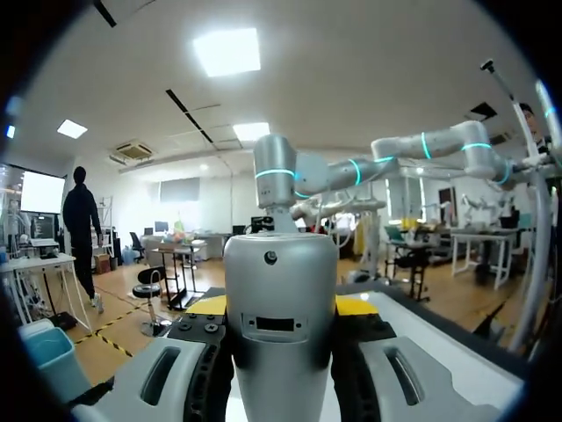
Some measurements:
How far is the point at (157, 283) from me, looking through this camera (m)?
1.34 m.
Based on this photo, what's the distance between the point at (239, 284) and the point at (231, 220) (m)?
4.80 m.
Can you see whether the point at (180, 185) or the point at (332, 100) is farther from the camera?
The point at (180, 185).
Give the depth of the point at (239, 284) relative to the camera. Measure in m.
0.07 m.
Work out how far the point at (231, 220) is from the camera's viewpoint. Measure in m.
4.67 m.
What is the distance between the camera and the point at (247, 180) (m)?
4.73 m.
